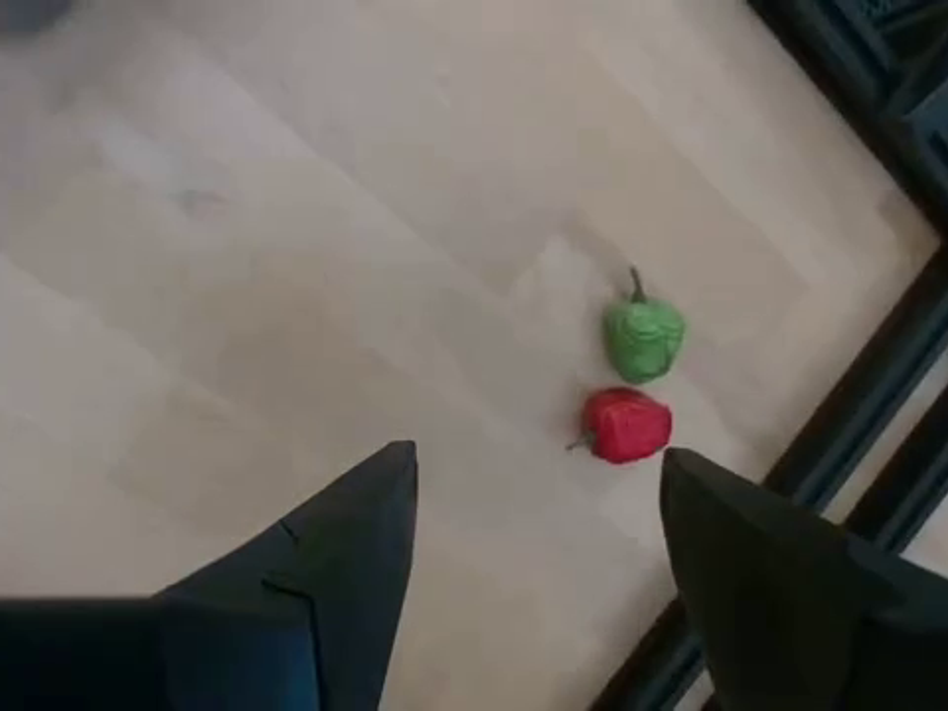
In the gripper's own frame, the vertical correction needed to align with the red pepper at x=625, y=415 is 5 cm down.
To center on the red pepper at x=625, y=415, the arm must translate right.
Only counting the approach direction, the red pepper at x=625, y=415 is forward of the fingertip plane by 13 cm.
